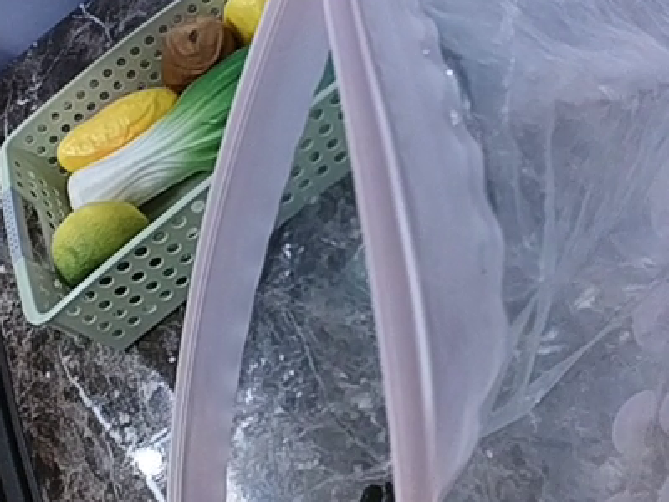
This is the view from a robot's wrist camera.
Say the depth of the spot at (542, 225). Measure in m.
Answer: 0.303m
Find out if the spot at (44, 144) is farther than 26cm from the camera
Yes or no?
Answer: yes
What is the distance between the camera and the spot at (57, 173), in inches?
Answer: 18.5in
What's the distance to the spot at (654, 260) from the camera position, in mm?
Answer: 290mm
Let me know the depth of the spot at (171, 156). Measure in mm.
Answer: 399mm
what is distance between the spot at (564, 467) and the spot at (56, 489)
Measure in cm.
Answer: 33.9cm
